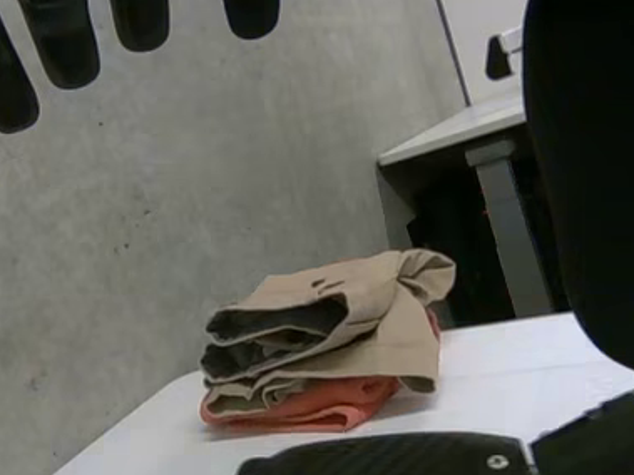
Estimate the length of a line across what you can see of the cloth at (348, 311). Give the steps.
Real size ≈ 25.1 cm
Edge pixels: (214, 340), (446, 291)
Size in the image = √((446 − 214)² + (340 − 291)²) = 237 px
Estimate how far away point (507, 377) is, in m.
0.60
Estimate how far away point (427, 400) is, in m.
0.61
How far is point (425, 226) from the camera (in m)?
1.93
